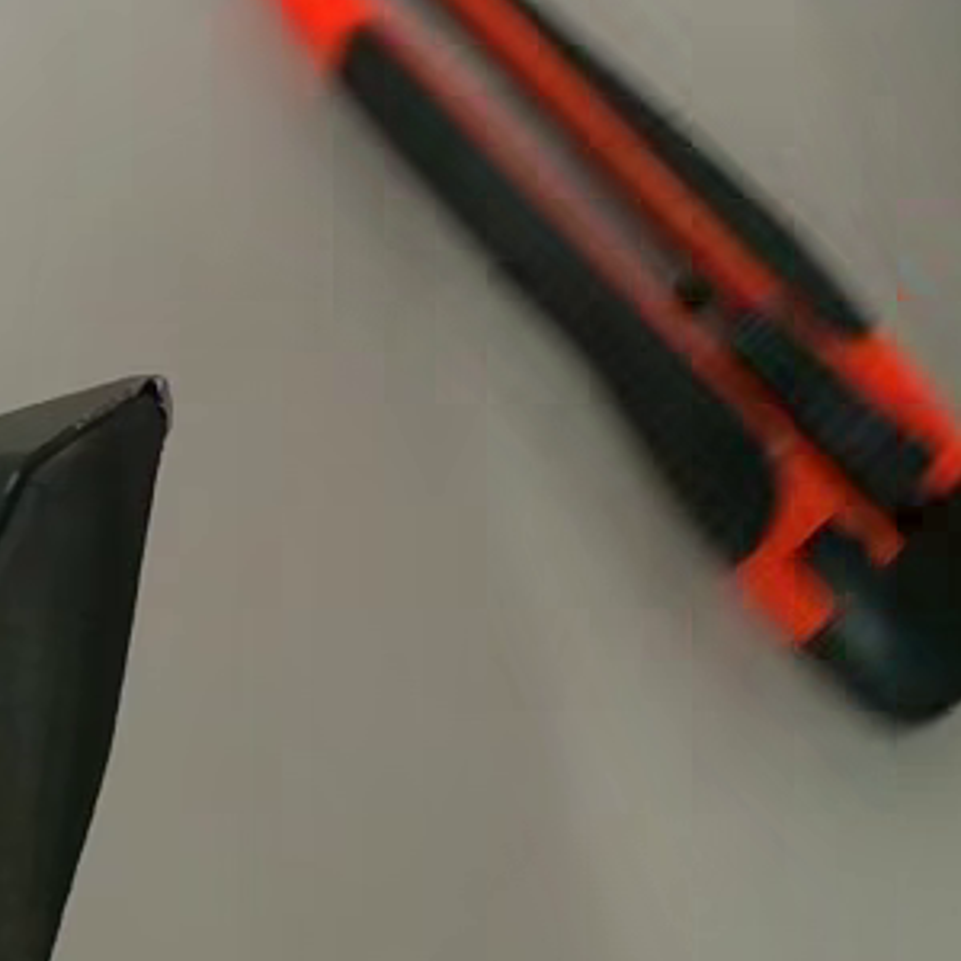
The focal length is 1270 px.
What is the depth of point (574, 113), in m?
0.178
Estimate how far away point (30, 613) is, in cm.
7.2
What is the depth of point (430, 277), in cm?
17.4
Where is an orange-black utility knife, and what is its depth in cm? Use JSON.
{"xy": [812, 450], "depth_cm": 16.9}
